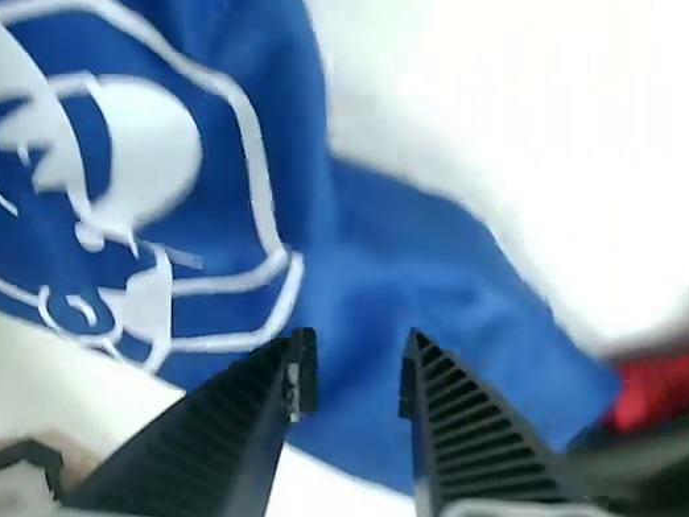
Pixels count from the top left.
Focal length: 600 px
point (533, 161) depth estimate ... 16.9 centimeters
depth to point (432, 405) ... 10.5 centimeters
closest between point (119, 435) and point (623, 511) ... Point (623, 511)
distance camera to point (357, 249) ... 18.1 centimeters
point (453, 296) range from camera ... 18.8 centimeters
